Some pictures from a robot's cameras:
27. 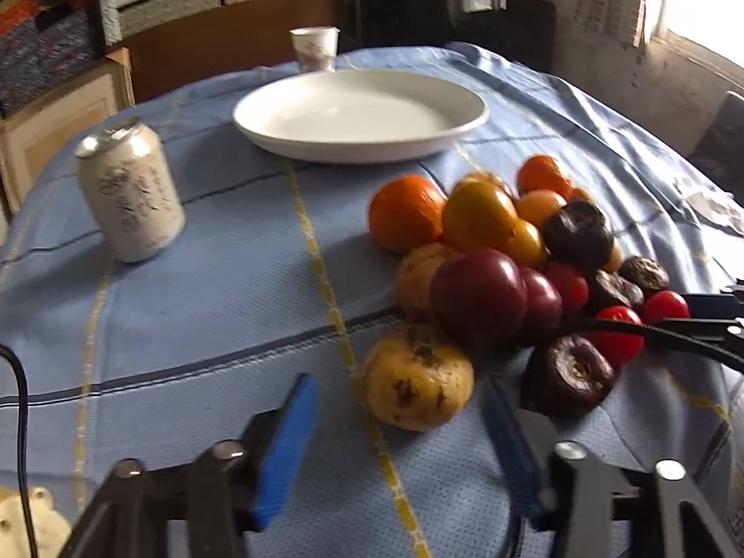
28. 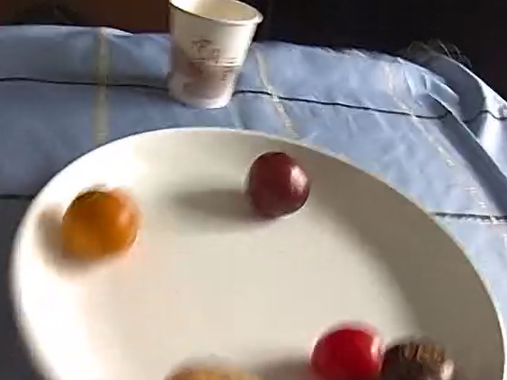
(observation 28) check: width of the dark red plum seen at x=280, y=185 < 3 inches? yep
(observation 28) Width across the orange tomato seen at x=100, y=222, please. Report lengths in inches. approximately 1.6 inches
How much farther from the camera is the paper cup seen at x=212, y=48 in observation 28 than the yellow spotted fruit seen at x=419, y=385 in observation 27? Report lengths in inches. 11.4 inches
